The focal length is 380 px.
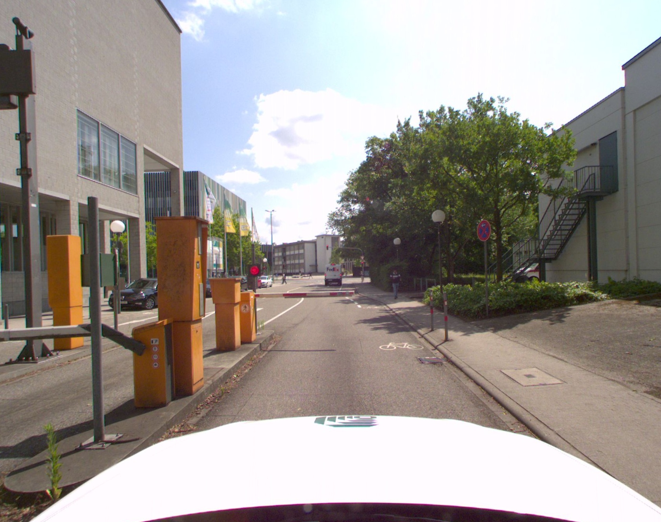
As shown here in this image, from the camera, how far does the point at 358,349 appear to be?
7.55 m

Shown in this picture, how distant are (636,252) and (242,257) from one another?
170ft

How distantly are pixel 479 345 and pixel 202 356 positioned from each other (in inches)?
204

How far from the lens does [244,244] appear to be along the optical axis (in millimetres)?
62278

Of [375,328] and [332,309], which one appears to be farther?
[332,309]

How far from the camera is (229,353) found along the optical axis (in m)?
6.73

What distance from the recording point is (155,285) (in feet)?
14.4

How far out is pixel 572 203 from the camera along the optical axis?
15695mm

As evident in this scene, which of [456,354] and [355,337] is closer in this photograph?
[456,354]

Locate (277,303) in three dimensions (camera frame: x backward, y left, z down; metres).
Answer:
(-19.98, 2.71, 2.22)

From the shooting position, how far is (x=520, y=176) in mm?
11471

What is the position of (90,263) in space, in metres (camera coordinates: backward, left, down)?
(-3.39, 2.08, 0.03)

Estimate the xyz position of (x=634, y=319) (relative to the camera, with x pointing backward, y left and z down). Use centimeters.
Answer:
(-775, -636, 121)

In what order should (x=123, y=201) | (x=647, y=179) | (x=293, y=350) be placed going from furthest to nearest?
1. (x=123, y=201)
2. (x=647, y=179)
3. (x=293, y=350)

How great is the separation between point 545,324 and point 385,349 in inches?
161

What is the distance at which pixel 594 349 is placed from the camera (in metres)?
6.09

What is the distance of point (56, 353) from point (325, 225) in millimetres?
44243

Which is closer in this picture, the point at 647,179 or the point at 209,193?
the point at 647,179

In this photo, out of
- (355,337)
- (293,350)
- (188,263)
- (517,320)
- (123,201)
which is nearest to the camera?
(188,263)

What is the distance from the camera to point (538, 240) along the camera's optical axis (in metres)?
18.0

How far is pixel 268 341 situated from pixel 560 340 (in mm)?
5858

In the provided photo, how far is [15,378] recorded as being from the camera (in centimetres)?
586

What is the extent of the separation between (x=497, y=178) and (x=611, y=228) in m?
5.98
